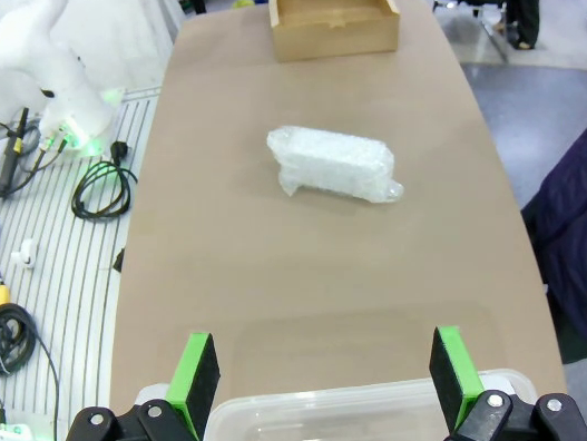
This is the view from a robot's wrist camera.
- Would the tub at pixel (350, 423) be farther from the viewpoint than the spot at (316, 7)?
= no
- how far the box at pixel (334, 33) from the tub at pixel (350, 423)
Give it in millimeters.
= 660
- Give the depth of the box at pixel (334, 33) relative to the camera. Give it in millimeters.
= 719
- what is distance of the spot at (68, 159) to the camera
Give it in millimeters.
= 894
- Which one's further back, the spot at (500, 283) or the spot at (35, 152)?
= spot at (35, 152)
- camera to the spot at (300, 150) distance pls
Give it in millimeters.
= 542
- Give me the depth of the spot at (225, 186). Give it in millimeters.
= 624
